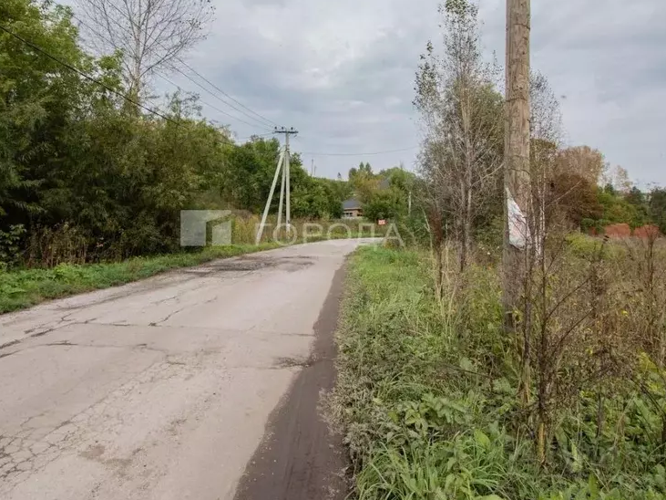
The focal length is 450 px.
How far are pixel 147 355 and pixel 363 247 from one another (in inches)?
667

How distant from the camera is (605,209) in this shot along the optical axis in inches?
553

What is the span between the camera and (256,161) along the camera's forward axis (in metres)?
46.3

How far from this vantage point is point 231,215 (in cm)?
1958

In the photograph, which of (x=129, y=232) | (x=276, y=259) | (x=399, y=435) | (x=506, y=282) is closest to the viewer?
(x=399, y=435)

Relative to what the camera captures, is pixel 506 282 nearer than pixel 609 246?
Yes

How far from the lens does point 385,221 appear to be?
31341 mm

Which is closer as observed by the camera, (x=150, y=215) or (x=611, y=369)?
(x=611, y=369)

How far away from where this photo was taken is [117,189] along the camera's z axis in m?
12.1

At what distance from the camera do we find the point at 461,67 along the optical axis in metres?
11.7

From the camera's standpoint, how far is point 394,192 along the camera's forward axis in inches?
1601

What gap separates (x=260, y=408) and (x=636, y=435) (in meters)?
2.57

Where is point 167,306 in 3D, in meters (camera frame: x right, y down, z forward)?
(-2.74, 0.92, 7.16)

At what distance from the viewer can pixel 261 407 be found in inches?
145

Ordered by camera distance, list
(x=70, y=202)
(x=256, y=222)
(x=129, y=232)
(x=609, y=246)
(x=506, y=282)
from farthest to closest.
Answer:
(x=256, y=222), (x=129, y=232), (x=70, y=202), (x=609, y=246), (x=506, y=282)

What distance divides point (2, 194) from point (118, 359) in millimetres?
6309

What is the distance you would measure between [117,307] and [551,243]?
6242mm

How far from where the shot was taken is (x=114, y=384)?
3871 mm

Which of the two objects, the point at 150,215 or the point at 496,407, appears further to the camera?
the point at 150,215

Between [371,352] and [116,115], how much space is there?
9828mm

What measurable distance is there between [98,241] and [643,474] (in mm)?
11955

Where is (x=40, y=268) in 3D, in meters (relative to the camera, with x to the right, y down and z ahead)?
(-6.06, 0.39, 8.76)

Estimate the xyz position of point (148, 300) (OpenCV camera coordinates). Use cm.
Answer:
(-323, 88, 755)
